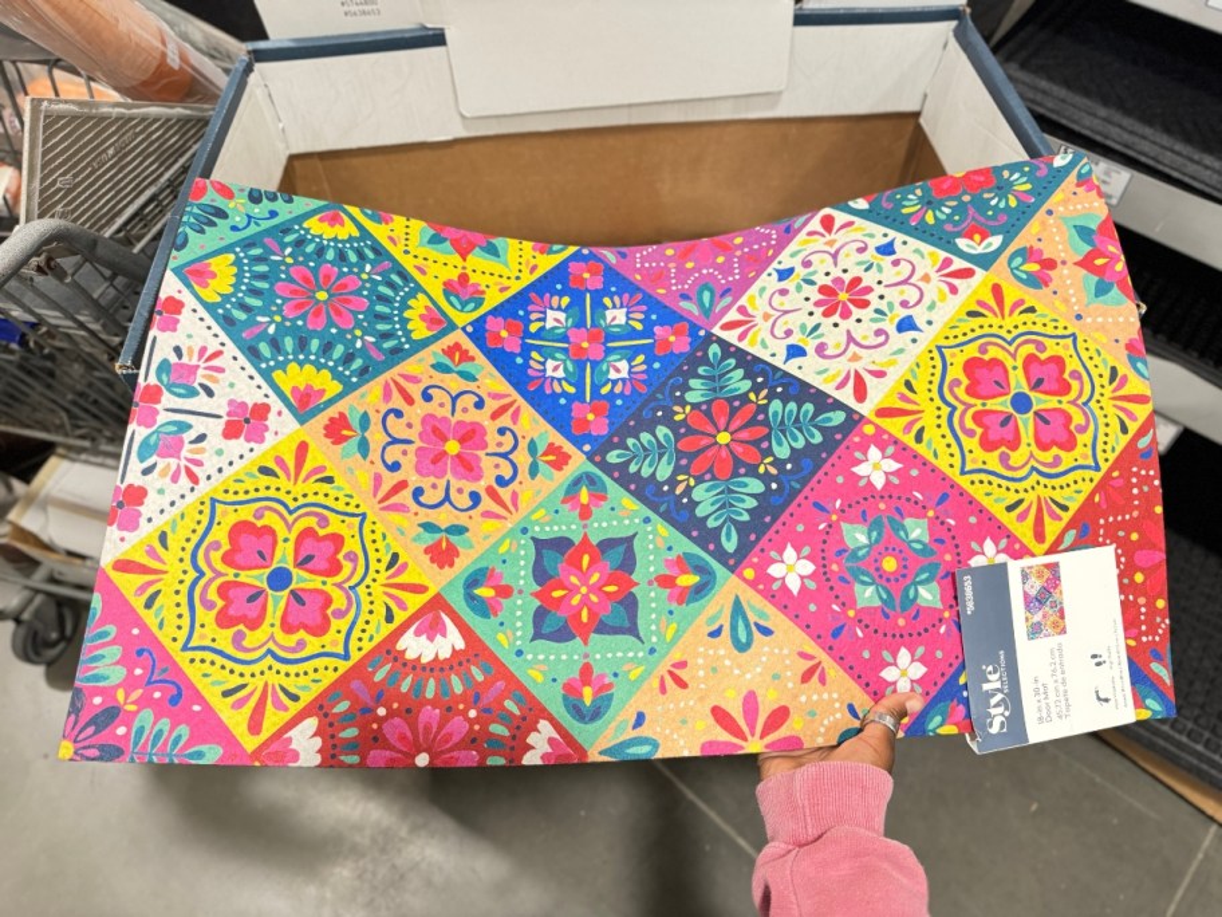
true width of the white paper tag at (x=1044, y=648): 113mm
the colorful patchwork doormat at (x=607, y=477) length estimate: 754mm
